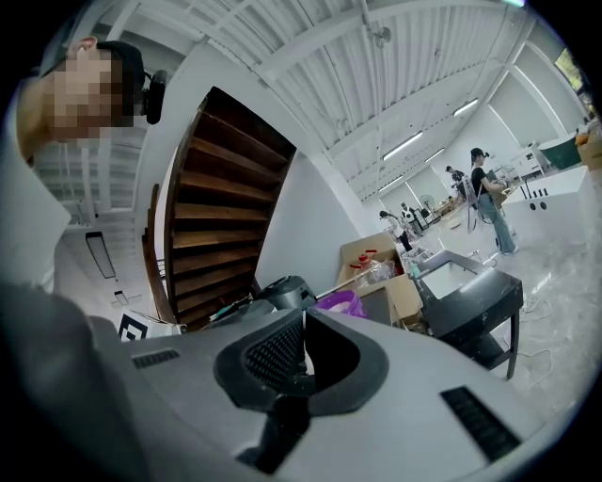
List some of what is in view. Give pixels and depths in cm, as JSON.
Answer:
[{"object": "tub", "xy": [341, 302], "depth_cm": 41.9}]

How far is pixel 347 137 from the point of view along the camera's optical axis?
1992mm

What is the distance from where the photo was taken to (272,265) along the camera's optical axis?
2005 mm

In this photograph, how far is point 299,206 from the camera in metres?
1.772

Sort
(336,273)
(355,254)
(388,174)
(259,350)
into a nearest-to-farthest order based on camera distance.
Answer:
1. (259,350)
2. (355,254)
3. (336,273)
4. (388,174)

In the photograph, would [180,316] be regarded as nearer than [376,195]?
Yes

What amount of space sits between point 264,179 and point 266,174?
6.3 cm

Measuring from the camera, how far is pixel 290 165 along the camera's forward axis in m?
1.729

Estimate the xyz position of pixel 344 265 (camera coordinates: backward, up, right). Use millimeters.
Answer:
(-1407, -277, 410)

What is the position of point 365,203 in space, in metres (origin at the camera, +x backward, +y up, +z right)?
(-4.728, 1.235, 2.150)

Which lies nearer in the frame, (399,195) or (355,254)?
(355,254)

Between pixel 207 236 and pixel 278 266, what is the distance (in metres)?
1.015

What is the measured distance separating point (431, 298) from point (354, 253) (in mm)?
864

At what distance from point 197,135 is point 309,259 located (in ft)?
5.636

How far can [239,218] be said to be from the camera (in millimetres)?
1477

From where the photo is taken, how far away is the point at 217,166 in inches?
41.98

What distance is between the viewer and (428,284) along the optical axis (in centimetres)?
81.2

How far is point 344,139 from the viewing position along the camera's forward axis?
201.4 centimetres
